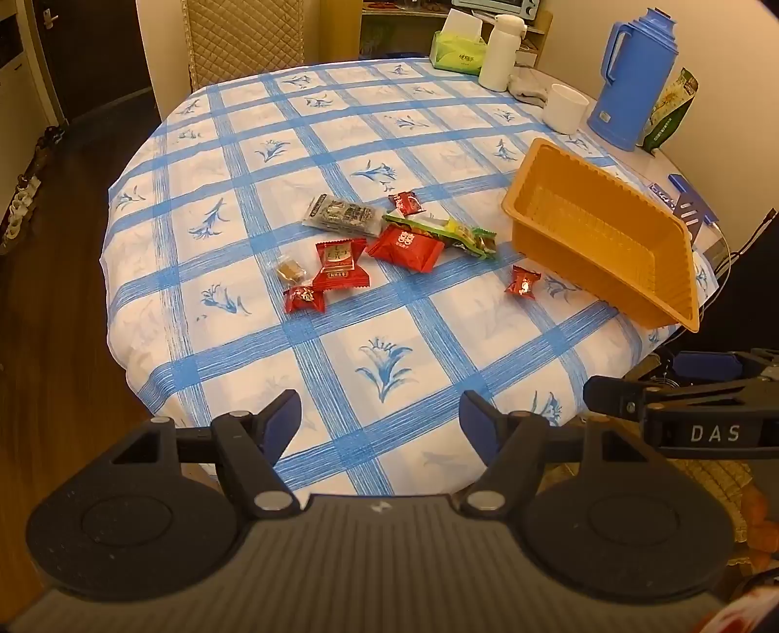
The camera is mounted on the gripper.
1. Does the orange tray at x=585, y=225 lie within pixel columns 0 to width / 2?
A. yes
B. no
B
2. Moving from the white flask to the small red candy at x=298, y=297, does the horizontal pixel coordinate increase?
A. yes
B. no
B
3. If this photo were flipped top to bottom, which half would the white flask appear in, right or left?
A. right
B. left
A
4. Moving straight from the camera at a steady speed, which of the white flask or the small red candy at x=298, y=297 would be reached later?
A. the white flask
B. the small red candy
A
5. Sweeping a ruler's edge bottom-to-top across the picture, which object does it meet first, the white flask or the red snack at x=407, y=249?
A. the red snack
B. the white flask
A
